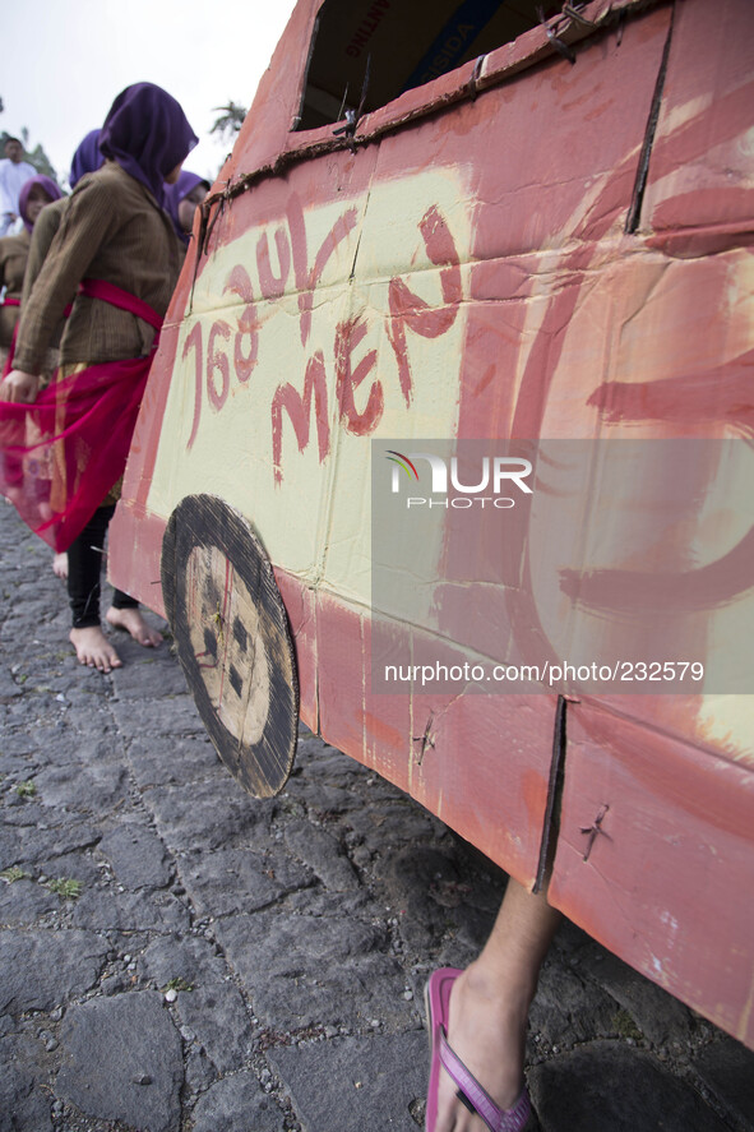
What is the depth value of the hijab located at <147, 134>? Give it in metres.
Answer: The depth of the hijab located at <147, 134> is 2.19 meters.
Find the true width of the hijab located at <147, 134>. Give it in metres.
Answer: From the image, the width of the hijab located at <147, 134> is estimated at 0.27 meters.
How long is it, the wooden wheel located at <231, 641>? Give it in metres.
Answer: The physical length of the wooden wheel located at <231, 641> comes to roughly 0.47 meters.
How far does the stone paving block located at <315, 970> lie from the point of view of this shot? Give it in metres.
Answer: The camera is separated from the stone paving block located at <315, 970> by 1.39 meters.
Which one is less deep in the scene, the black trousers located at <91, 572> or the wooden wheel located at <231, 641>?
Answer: Of the black trousers located at <91, 572> and the wooden wheel located at <231, 641>, the one in front from the camera's view is the wooden wheel.
